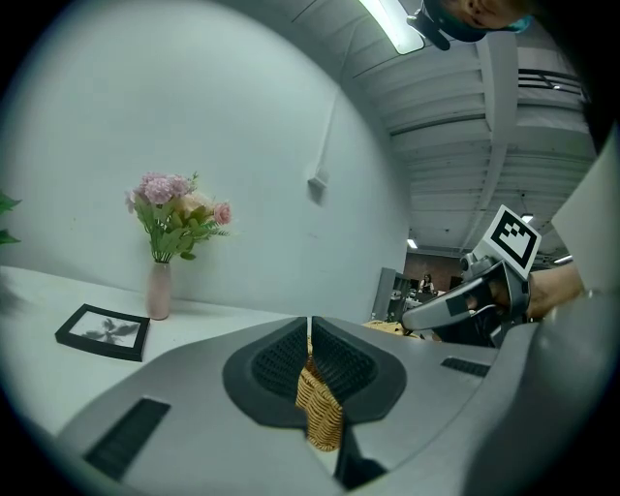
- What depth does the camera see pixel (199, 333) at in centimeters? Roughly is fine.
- The distance between the lens and pixel (199, 333) is 25 cm.
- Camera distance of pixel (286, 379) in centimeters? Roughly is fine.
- The range from the camera to pixel (286, 379) is 7 cm.
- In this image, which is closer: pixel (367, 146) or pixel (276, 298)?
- In the comparison between pixel (367, 146) and pixel (276, 298), the closer to the camera is pixel (276, 298).
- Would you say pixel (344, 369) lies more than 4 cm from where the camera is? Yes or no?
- Yes.
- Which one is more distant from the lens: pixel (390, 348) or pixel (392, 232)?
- Of pixel (390, 348) and pixel (392, 232), the more distant from the viewpoint is pixel (392, 232).
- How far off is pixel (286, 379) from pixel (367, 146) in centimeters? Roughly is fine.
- Measured point to point, pixel (367, 146) and pixel (286, 379) are 144 cm apart.
